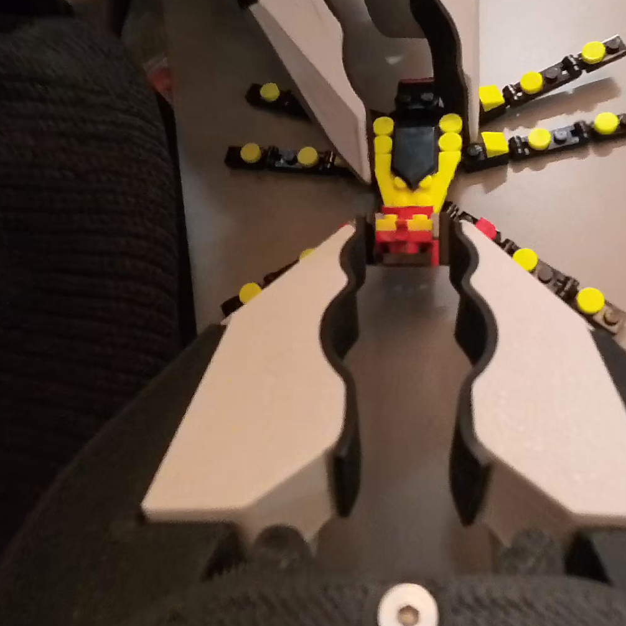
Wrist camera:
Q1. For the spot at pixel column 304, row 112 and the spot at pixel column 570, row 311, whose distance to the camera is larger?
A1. the spot at pixel column 304, row 112

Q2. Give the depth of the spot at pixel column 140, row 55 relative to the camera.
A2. 123.6 cm

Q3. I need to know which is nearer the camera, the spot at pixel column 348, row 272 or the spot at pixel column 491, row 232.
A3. the spot at pixel column 348, row 272

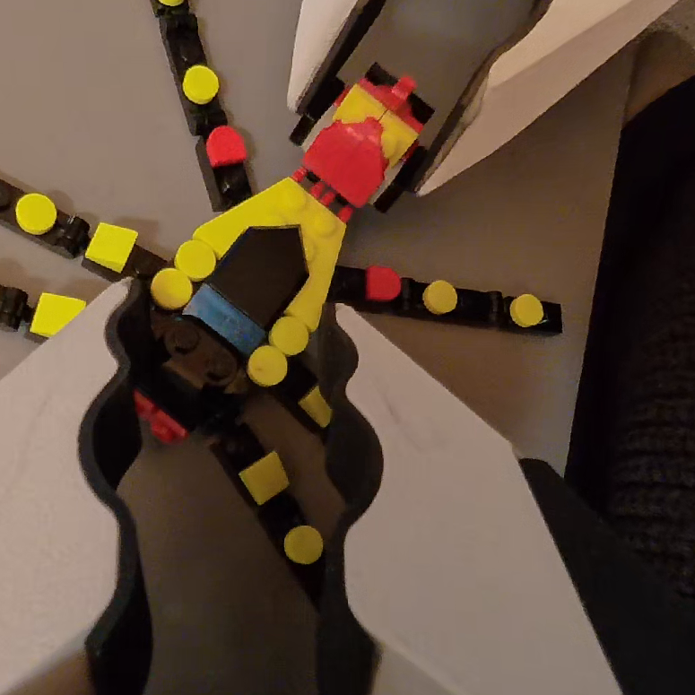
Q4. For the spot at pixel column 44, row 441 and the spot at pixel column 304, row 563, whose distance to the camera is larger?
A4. the spot at pixel column 304, row 563

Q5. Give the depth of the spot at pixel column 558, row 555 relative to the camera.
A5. 8.2 cm

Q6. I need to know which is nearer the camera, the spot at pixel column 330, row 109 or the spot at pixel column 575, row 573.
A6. the spot at pixel column 575, row 573

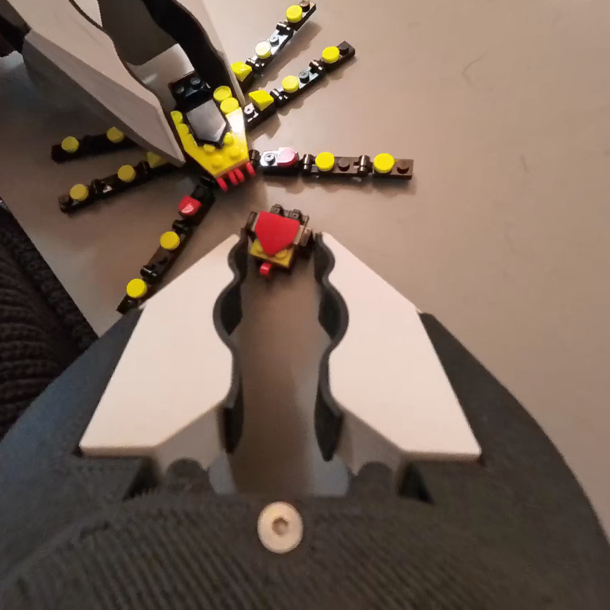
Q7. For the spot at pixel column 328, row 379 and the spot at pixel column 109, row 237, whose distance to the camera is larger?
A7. the spot at pixel column 109, row 237

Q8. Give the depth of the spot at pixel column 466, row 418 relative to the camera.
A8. 7.3 cm

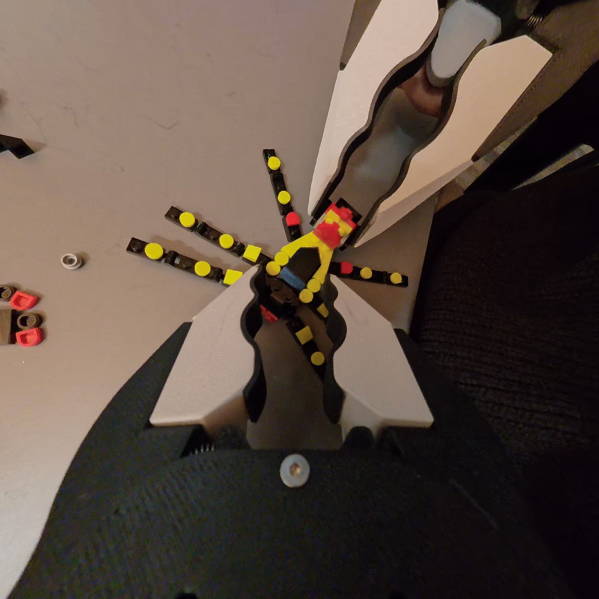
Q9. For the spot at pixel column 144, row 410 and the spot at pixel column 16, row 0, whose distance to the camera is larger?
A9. the spot at pixel column 16, row 0

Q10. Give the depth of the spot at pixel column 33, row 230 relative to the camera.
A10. 12.5 cm

